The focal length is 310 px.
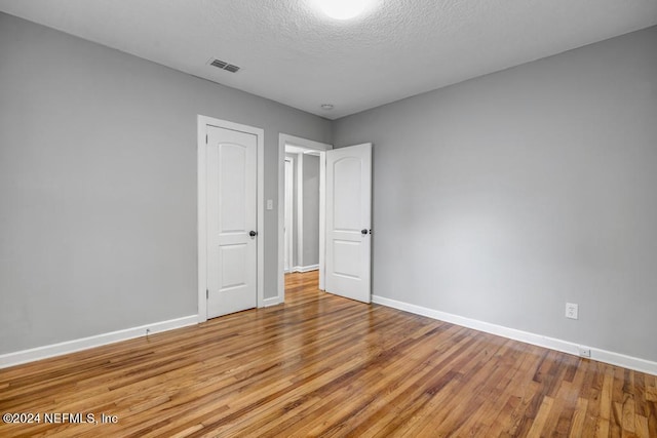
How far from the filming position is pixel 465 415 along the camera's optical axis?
1.87 metres

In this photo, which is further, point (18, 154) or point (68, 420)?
point (18, 154)

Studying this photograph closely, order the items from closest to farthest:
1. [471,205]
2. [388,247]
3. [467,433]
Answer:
[467,433] → [471,205] → [388,247]

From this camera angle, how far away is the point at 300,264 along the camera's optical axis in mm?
6418

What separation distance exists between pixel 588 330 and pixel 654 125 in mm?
1697

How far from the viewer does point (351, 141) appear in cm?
457

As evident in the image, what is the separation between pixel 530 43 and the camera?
2.64 metres

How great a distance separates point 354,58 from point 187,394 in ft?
9.99

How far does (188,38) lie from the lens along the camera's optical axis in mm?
2639

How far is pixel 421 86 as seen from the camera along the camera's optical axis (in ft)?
11.7

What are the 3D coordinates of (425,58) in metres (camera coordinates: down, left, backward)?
(-1.50, -0.91, -2.93)

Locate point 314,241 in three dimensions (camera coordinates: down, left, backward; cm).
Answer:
(48, 29, -663)

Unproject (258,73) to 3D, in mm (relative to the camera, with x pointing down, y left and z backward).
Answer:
(-1524, 735, -3271)

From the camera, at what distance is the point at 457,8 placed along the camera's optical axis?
2.22 metres

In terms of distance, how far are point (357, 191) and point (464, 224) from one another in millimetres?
1481

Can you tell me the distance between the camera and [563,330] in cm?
277

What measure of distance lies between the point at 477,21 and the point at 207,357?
11.1 ft

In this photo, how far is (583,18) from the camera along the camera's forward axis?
7.57ft

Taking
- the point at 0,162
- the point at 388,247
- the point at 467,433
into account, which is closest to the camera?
the point at 467,433

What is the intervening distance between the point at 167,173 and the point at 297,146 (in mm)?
1811

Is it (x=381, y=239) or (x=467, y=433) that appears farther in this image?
(x=381, y=239)

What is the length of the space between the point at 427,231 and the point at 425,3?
90.9 inches

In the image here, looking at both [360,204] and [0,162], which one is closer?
[0,162]
